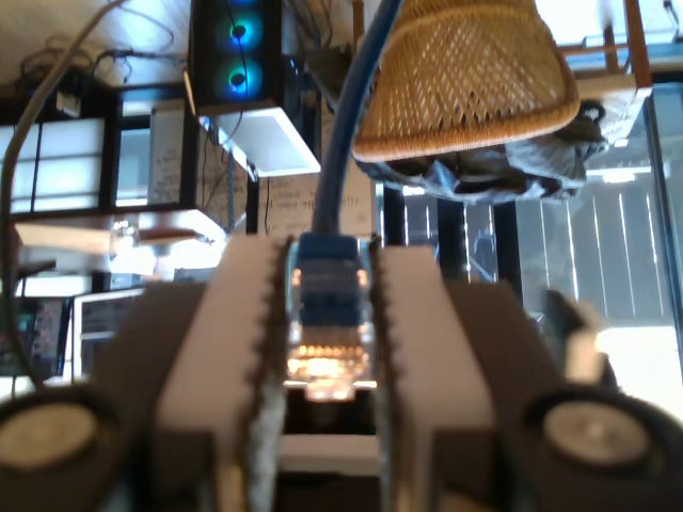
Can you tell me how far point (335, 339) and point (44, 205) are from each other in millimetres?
2632

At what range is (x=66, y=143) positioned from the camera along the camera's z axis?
2527 mm

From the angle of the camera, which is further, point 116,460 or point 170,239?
point 170,239

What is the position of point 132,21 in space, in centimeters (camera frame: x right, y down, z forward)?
(-65.7, -76.0, 208.9)

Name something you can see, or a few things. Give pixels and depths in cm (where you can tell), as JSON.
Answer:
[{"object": "blue cable", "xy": [332, 149]}, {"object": "wicker chair", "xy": [470, 74], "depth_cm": 137.8}]

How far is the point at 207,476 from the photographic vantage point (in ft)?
0.230

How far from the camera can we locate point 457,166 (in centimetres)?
191.7

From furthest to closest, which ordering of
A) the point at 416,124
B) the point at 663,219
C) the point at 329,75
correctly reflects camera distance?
the point at 663,219
the point at 329,75
the point at 416,124

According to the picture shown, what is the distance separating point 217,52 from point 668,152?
8.093 ft

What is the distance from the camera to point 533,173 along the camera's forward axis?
184.7 cm

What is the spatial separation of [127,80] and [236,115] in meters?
0.982

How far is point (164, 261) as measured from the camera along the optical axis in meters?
2.086

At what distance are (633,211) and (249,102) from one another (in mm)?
2509

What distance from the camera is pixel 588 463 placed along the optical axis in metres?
0.064

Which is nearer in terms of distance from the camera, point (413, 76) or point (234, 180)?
point (413, 76)

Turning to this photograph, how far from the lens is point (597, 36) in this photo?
2.205m

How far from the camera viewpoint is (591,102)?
6.009 feet

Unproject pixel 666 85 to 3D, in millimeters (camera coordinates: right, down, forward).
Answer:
(1638, -873, 3280)
